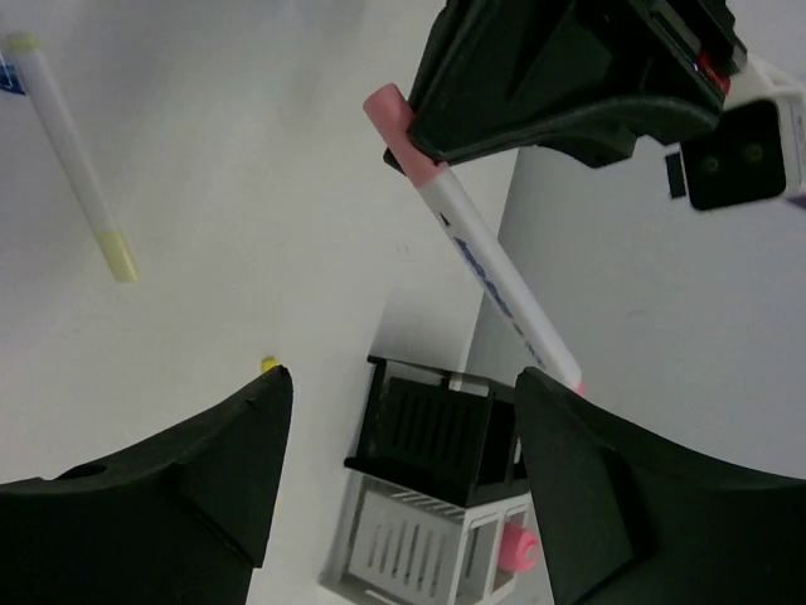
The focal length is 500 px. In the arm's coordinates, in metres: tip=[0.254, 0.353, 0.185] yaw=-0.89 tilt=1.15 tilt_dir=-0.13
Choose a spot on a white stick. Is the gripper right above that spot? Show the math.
White stick: at (40, 85)
Spot straight below the gripper: (65, 316)
Error right in the picture ≈ 0.002 m
Error up in the picture ≈ 0.113 m
Picture right, in the arm's axes = (cos(yaw), sin(yaw)) = (cos(-0.89), sin(-0.89)) = (0.629, -0.777)
Picture up, in the arm's axes = (-sin(yaw), cos(yaw)) = (0.777, 0.629)
Move = error right × picture right + error up × picture up = 0.002 × (0.629, -0.777) + 0.113 × (0.777, 0.629) = (0.089, 0.070) m
New position = tip + move = (0.254, 0.353) + (0.089, 0.070) = (0.343, 0.423) m
Distance to move = √(0.089² + 0.070²) = 0.113 m
Lined up (within 0.02 m)? 0.113 ≥ 0.02, so no
